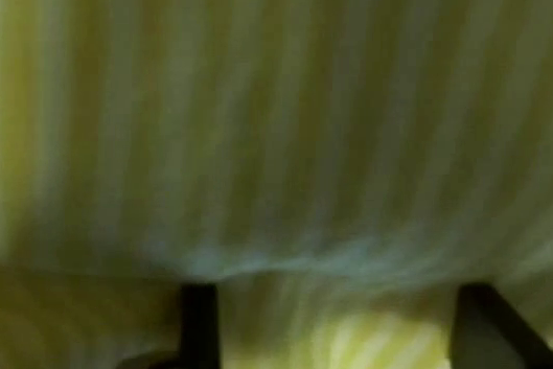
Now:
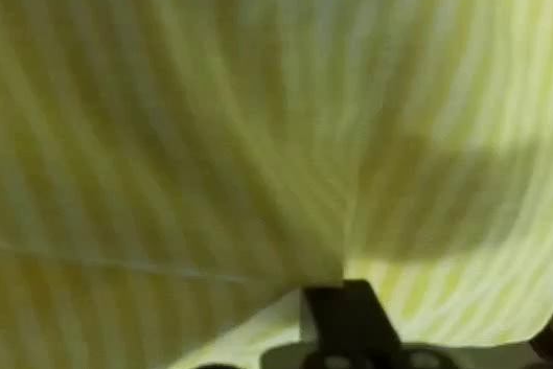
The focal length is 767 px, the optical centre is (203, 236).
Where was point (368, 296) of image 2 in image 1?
on the gripper
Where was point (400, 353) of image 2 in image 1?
on the gripper
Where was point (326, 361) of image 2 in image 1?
on the gripper
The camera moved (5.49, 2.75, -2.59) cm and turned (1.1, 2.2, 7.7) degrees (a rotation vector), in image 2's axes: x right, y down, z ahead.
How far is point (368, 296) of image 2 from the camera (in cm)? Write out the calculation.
Same point in image 1: it moves with the camera, so can't triangulate
Depth ≈ 15.7 cm
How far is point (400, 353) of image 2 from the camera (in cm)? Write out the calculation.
Same point in image 1: it moves with the camera, so can't triangulate
Depth ≈ 13.1 cm
